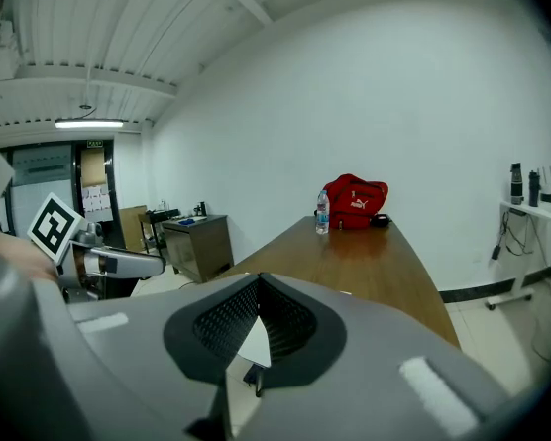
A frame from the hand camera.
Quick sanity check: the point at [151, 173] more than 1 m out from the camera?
yes

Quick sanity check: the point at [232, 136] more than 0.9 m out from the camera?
yes

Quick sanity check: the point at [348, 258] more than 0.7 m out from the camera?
no

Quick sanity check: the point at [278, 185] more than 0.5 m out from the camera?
yes

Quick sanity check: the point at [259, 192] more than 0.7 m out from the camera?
yes

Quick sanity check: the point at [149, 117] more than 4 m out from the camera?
no

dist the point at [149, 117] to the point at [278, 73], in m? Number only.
3.04

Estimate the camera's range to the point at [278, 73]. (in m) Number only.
0.90

